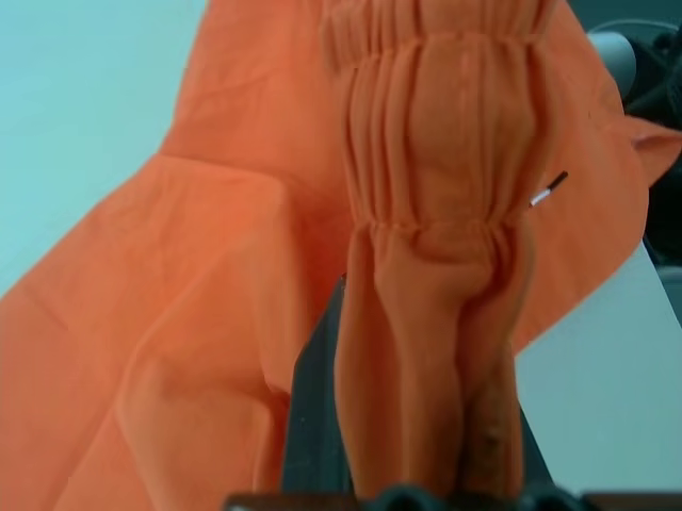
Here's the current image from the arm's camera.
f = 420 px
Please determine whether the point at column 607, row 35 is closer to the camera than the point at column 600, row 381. nope
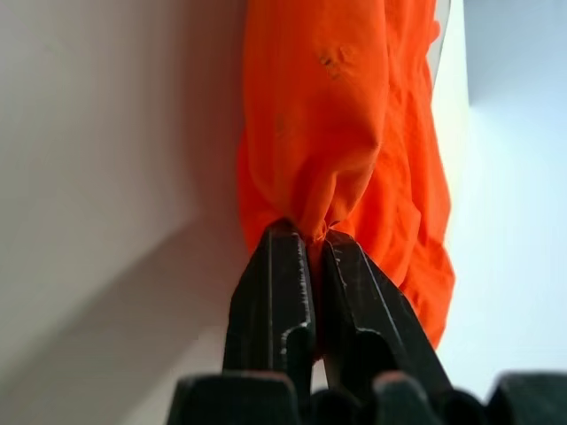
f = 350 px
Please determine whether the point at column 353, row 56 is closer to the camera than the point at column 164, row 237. yep
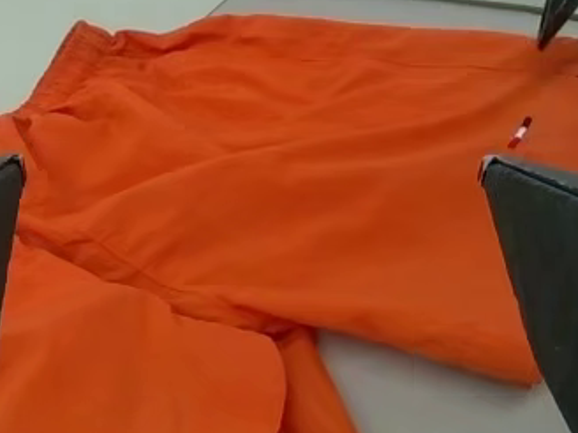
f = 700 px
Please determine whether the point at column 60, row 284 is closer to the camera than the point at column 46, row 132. yep
